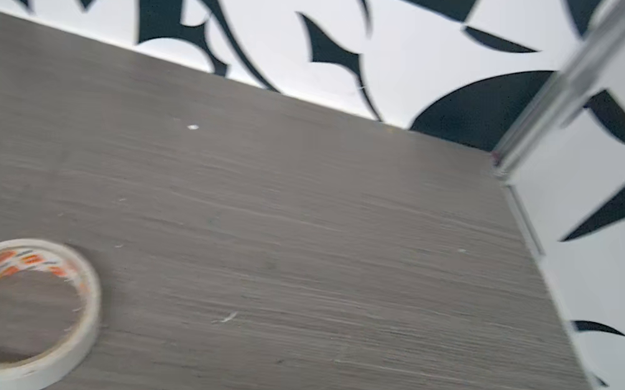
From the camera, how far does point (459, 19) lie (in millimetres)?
535

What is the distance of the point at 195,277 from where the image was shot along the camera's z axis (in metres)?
0.320

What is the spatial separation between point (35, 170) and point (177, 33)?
26.0 centimetres

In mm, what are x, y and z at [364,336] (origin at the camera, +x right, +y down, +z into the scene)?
(40, 110, 340)

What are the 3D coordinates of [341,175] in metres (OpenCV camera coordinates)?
(0.028, -0.018, 0.472)

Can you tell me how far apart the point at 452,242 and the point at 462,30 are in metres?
0.250

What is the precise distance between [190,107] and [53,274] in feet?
0.779

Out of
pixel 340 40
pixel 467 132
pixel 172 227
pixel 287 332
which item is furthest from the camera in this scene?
pixel 467 132

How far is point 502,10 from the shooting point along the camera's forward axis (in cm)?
53.3

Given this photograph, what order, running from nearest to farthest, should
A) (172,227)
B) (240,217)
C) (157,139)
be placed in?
(172,227) < (240,217) < (157,139)

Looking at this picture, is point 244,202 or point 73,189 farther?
point 244,202

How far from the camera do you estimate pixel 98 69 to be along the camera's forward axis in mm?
452

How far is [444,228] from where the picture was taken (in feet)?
1.545

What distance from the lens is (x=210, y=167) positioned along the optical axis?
410 mm

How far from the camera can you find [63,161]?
0.351 m

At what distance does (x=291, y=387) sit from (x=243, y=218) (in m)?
0.151

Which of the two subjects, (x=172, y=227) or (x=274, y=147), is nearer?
(x=172, y=227)

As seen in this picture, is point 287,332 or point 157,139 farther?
point 157,139

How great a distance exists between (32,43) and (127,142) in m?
0.177

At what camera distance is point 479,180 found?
55.8 cm

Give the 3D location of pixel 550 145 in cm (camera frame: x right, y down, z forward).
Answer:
(31.2, -5.9, 59.6)

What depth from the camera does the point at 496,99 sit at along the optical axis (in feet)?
1.980

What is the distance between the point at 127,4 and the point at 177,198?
0.271 m
